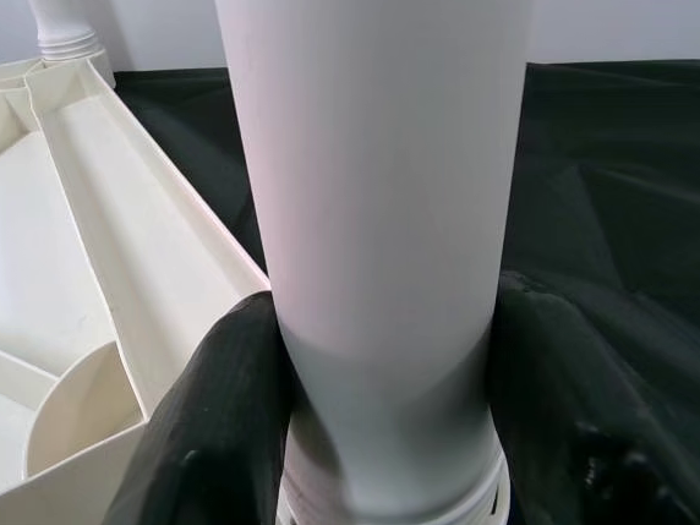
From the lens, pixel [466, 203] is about 6.2 centimeters away.
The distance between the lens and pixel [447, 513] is 8.3 centimeters.
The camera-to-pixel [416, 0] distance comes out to 5.1 centimeters.
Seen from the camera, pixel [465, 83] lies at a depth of 5.7 centimeters.
